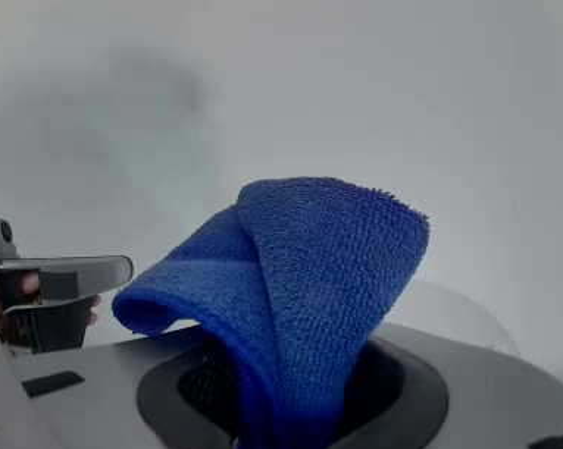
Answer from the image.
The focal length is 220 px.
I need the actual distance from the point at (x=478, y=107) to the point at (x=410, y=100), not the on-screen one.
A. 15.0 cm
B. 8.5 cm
A
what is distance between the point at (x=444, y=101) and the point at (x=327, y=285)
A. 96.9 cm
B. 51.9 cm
B
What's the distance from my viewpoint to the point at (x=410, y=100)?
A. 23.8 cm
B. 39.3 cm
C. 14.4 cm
B
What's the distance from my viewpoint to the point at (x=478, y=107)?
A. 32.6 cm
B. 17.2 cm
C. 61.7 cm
A
